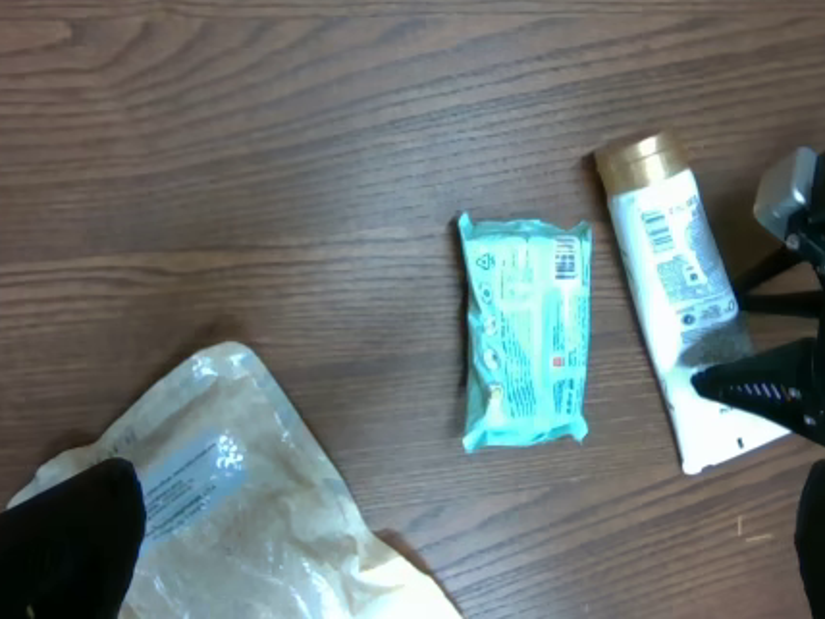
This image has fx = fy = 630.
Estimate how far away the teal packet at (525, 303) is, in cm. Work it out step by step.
Physical size: about 12.6 cm
Edges: (524, 221), (529, 444)
Apparent size = sqrt((529 - 524)^2 + (444 - 221)^2) = 223 px
Depth = focal length * physical size / apparent size = 630 * 12.6 / 223 = 35.6 cm
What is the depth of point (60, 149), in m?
0.321
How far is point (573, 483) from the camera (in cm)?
38.5
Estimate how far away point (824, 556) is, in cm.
8.5
